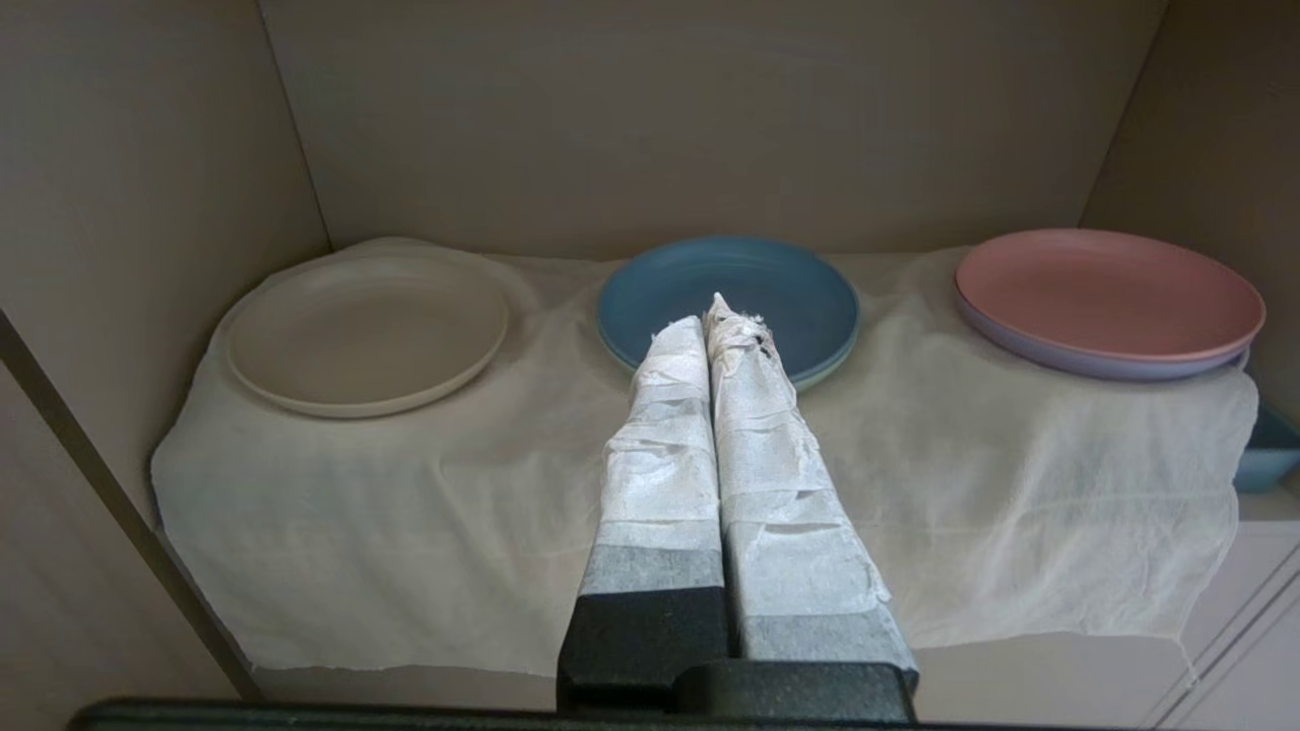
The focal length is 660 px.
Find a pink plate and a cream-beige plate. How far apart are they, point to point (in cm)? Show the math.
Pink plate: at (1109, 296), depth ≈ 52.0 cm
Cream-beige plate: at (368, 332), depth ≈ 51.7 cm
Gap across the image ≈ 59.3 cm
Depth gap = 52.0 - 51.7 = 0.3 cm
Total distance = sqrt(gap across the image^2 + depth gap^2) = sqrt(59.3^2 + 0.3^2) = 59.3 cm
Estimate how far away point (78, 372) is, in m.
0.380
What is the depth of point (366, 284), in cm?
56.4
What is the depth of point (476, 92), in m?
0.597
